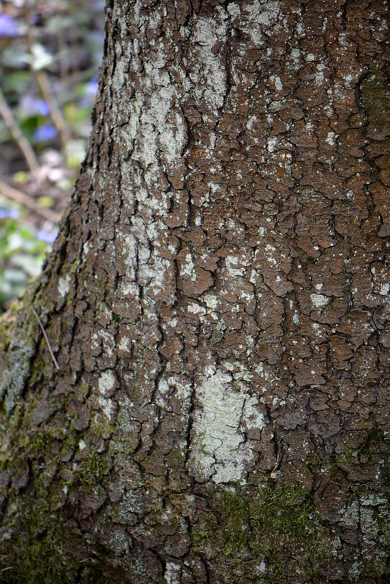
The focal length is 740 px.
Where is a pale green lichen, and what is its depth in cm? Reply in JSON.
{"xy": [222, 430], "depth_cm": 75.0}
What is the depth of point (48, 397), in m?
0.81
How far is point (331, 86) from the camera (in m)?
0.70
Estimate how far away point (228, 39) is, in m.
0.71
